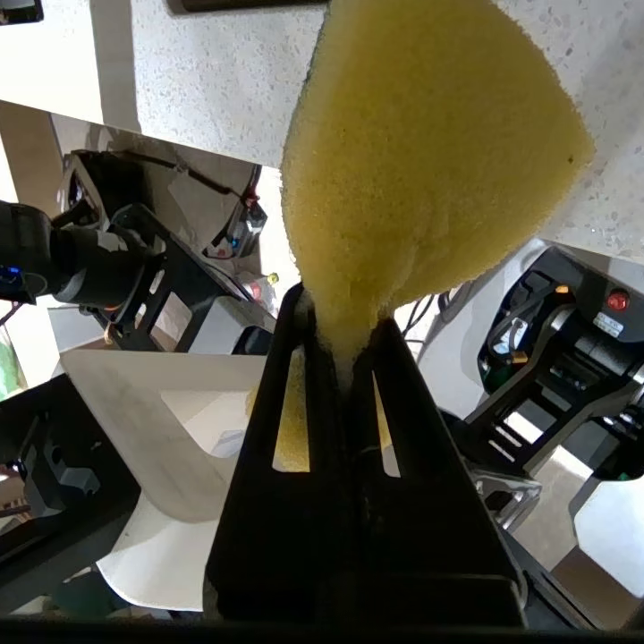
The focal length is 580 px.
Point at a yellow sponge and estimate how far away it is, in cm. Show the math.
Position in the image: (440, 148)
Opposite edges: (285, 219), (536, 48)
Size in pixels = sqrt((536 - 285)^2 + (219 - 48)^2) = 304 px
True size ≈ 5.1 cm
Depth = focal length * true size / size in pixels = 580 * 5.1 / 304 = 9.7 cm
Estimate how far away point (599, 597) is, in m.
0.976
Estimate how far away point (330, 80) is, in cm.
9.7
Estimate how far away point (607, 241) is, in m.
0.243
